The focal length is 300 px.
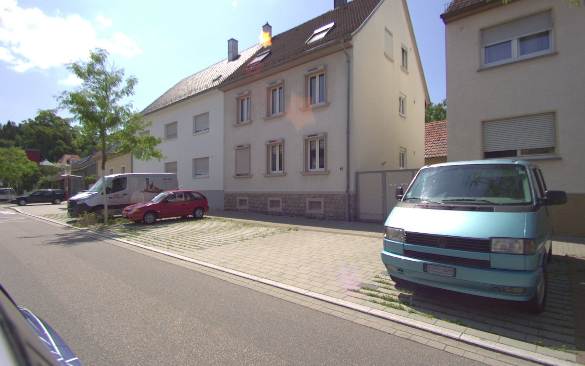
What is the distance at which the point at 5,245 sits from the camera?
8504 mm

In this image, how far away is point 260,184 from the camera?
16.1 m

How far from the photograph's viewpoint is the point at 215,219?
14.7 meters

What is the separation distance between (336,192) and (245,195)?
5955 millimetres

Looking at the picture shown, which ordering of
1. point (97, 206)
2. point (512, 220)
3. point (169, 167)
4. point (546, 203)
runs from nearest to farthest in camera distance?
1. point (512, 220)
2. point (546, 203)
3. point (97, 206)
4. point (169, 167)

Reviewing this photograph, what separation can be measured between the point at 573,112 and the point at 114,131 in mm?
15869

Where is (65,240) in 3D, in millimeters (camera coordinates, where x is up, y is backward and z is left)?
(-1810, -9720, 7107)

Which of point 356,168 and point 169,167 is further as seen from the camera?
point 169,167

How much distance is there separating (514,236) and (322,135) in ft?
34.3

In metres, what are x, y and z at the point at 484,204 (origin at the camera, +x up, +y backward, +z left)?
(-0.26, -3.61, -2.33)

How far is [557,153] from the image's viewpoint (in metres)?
8.61

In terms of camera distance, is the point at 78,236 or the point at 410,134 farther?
the point at 410,134

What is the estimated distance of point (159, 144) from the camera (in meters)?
14.0

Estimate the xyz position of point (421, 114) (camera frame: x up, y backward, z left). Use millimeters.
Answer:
(4147, -19135, -8386)

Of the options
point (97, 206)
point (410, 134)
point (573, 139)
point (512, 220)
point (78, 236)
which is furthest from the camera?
point (410, 134)

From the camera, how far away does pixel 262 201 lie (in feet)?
52.4

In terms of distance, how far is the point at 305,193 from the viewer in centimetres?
1401

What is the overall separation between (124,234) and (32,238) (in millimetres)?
2677

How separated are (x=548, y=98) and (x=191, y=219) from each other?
1404 cm

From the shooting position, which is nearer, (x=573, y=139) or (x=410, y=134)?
(x=573, y=139)

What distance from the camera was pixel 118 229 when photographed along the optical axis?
11946 millimetres

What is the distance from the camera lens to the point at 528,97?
28.8 feet

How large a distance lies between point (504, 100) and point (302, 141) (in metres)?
7.79
